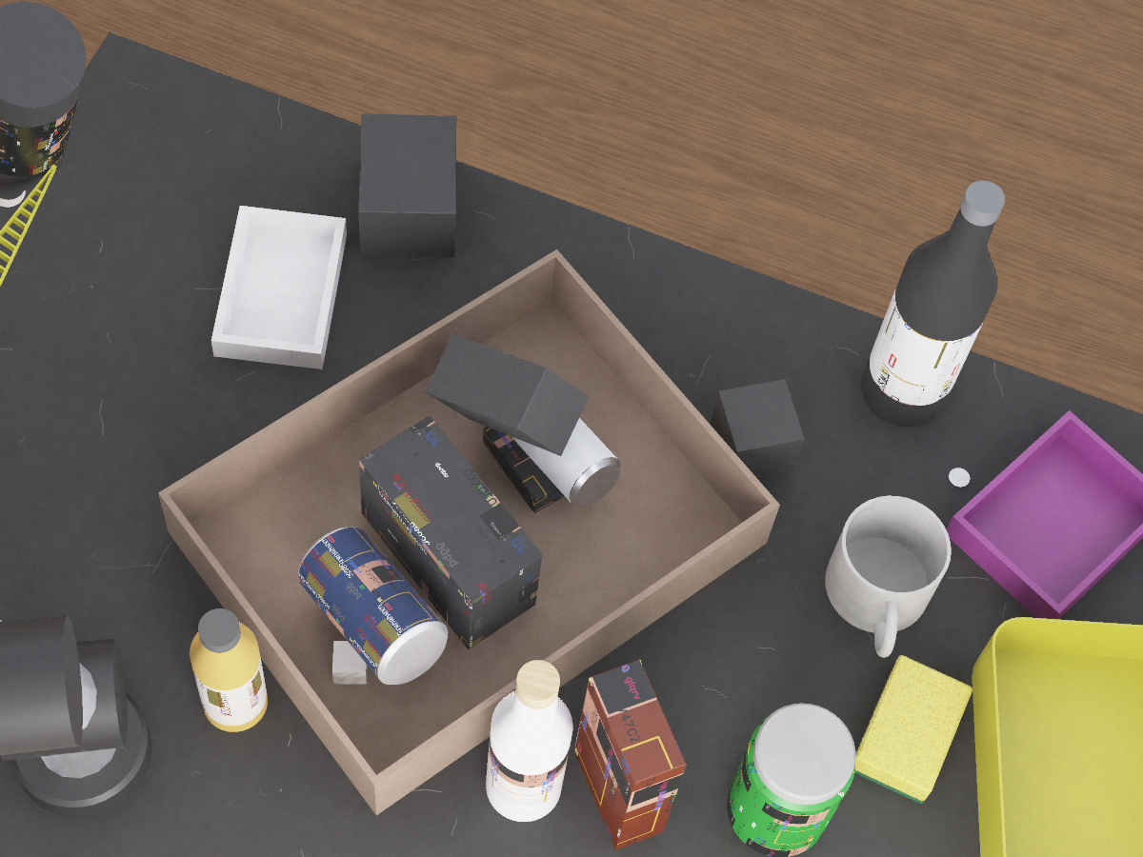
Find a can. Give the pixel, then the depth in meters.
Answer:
(372, 606), 1.611 meters

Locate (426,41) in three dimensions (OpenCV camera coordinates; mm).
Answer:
(-214, -570, 3072)

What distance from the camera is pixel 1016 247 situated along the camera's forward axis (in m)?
2.970

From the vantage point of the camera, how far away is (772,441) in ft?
5.705

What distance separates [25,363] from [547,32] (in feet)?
4.821

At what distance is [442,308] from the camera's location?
1847 millimetres

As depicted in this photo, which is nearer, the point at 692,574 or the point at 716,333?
the point at 692,574

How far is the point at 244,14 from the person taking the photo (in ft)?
10.083

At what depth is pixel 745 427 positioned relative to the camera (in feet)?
5.720

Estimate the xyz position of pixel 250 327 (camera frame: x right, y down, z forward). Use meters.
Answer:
(-0.280, -0.089, 1.822)

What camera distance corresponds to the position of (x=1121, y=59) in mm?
3140

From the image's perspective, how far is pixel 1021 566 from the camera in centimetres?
176.2

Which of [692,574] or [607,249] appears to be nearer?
[692,574]

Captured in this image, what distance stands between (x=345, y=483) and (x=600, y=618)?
0.803 ft

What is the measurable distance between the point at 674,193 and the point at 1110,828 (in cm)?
149.5

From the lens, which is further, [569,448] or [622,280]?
[622,280]

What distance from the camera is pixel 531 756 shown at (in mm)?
1505

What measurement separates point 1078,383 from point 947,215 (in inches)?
12.32

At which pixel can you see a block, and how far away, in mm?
(507,393), 1656 mm
